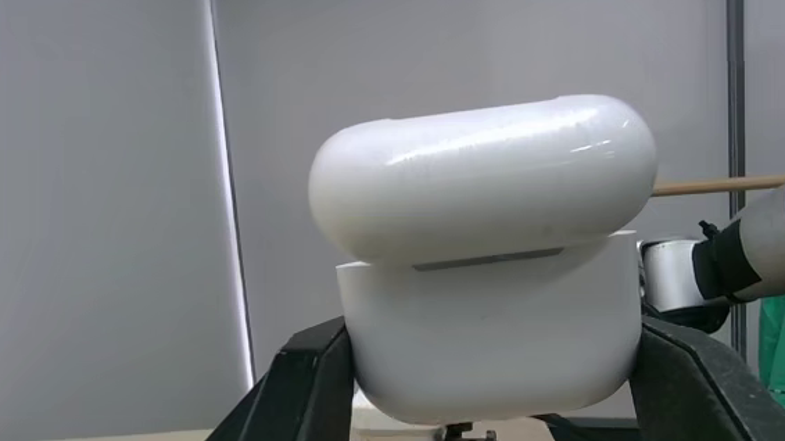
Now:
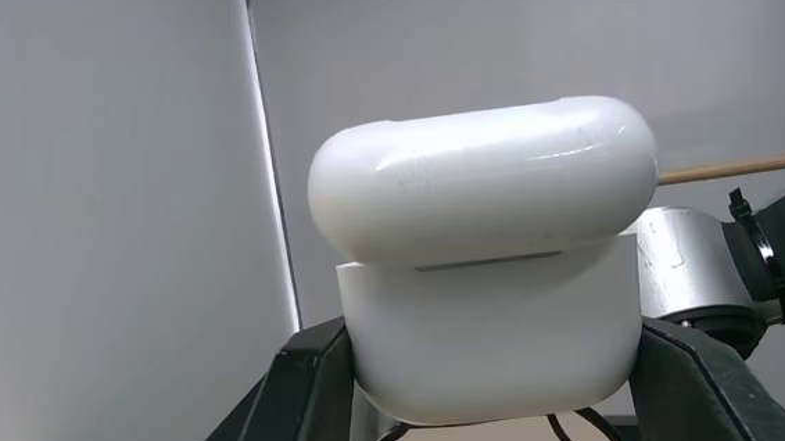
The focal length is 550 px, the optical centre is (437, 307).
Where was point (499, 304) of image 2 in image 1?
moved
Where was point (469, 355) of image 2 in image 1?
moved
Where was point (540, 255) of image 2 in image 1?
on the gripper
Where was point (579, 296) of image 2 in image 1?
moved
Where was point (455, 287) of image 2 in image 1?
moved
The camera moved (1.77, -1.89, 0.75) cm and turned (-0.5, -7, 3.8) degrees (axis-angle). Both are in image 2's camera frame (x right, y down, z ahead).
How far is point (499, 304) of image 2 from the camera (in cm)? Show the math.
Same point in image 1: it moved, so can't triangulate
Estimated depth ≈ 8.6 cm
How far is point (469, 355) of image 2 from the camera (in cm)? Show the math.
Same point in image 1: it moved, so can't triangulate
Estimated depth ≈ 8.8 cm
